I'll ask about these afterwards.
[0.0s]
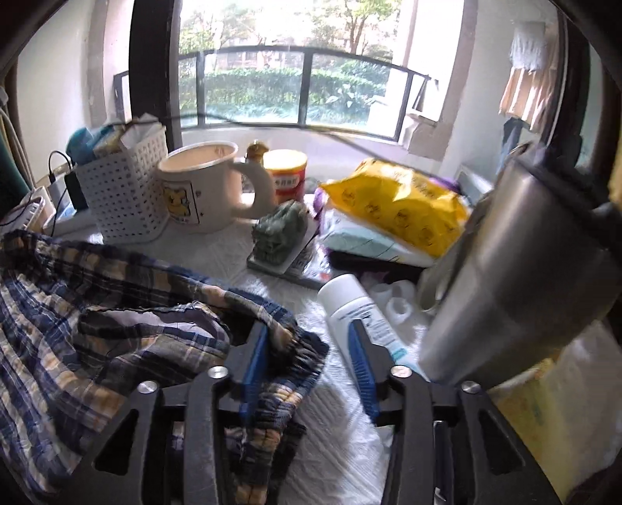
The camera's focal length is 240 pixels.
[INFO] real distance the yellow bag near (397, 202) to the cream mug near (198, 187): 0.188 m
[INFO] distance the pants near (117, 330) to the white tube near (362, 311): 0.155 m
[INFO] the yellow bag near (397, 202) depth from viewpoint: 0.194 m
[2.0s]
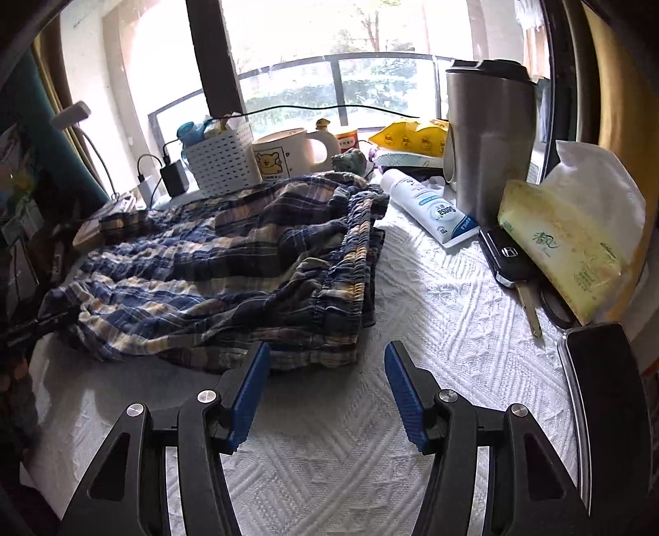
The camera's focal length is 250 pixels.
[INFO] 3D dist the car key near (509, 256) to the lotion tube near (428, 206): 0.091 m
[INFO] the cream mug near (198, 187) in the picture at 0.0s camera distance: 0.209 m
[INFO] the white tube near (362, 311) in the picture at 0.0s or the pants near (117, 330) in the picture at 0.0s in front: The pants
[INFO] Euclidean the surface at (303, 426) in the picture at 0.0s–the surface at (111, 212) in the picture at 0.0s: 0.277 m
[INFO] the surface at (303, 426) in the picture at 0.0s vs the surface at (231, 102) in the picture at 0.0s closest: The surface at (303, 426) in the picture at 0.0s
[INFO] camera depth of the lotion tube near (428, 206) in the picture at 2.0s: 0.219 m
